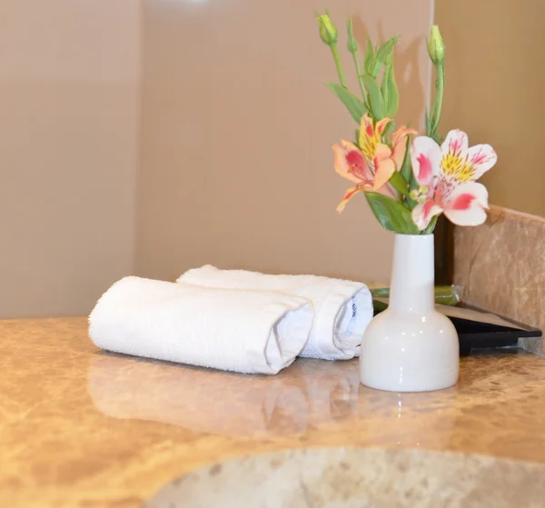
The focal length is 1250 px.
- distance the flower arrangement seen at (401, 155) to the spot at (410, 244): 6.7 cm
- the green stem seen at (437, 100) depth from viewpoint: 89.5 cm
- the flower arrangement range from camera: 87.1 cm
- the white towel seen at (202, 324) depth from viewpoint: 92.1 cm
- depth at the white ceramic vase: 88.8 cm
- the spot at (410, 244) distance from viewpoint: 89.4 cm
